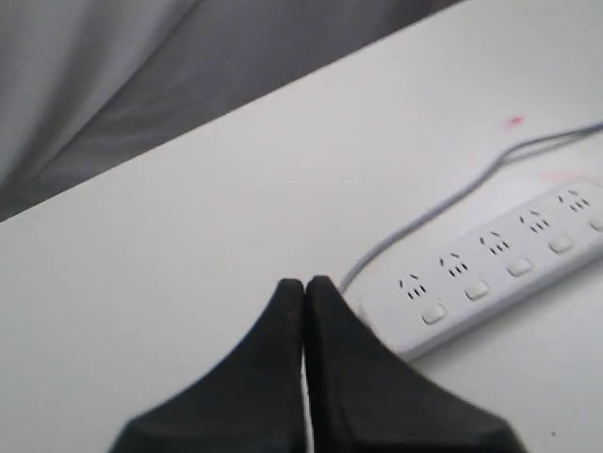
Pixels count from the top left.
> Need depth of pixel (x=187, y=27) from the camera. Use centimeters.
approx. 106.3 cm
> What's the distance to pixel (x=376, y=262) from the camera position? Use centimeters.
approx. 46.2 cm
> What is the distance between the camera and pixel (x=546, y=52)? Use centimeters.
approx. 60.5 cm
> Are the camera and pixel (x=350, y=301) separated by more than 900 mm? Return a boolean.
false
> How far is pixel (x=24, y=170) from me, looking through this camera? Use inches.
approx. 42.8 in
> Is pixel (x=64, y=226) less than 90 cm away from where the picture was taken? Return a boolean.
true
